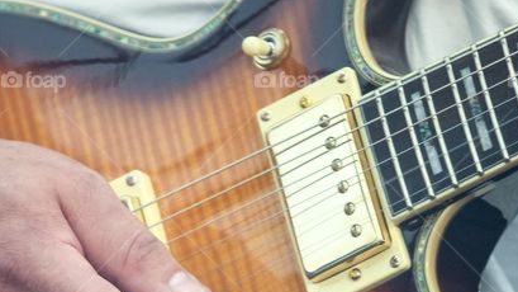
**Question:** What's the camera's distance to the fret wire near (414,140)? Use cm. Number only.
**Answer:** 65.5

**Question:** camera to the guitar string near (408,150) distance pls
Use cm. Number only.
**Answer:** 65.6

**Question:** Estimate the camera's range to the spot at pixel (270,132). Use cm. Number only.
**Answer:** 68.9

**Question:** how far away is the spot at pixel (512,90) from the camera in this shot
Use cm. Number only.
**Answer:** 63.6

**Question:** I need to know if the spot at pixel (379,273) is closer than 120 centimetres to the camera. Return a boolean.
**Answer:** True

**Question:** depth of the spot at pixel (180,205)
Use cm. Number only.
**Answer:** 70.5

